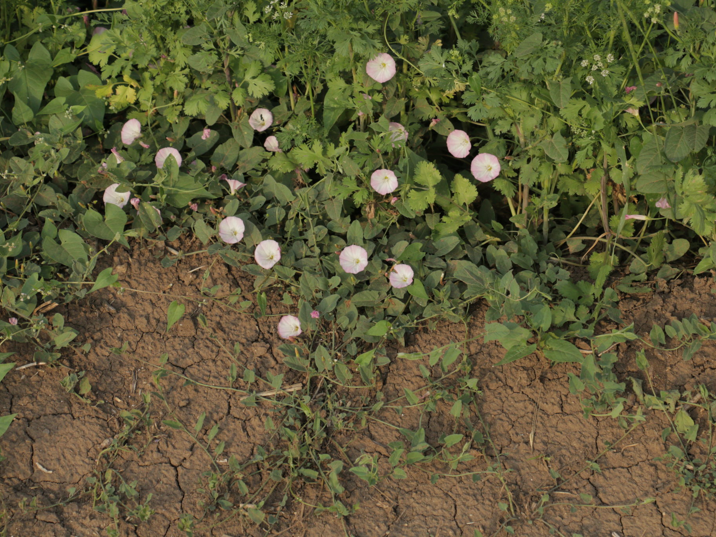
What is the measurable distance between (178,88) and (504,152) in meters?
1.35

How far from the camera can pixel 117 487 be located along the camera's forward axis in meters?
2.05

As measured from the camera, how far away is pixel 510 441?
7.12 ft

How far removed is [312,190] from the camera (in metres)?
2.58

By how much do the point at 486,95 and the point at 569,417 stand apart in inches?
46.0

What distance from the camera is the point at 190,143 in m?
2.81

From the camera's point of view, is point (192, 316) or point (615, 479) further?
point (192, 316)

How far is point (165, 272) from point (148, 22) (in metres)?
1.00

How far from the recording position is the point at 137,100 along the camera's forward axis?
9.54ft

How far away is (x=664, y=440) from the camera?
6.96 feet

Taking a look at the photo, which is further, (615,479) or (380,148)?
(380,148)

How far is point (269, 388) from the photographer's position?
229 centimetres

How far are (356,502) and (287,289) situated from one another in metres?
0.85

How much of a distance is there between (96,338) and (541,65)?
1817 mm

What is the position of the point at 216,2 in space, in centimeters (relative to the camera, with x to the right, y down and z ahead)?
(-54, -101, 248)

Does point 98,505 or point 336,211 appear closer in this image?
point 98,505

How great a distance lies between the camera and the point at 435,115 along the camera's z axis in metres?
2.72

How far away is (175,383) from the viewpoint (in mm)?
2283

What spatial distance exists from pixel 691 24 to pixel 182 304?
2010mm

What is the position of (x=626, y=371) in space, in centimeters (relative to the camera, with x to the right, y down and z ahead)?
(94, 36, 228)

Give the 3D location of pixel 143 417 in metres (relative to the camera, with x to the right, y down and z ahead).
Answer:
(-0.72, 0.50, 2.18)
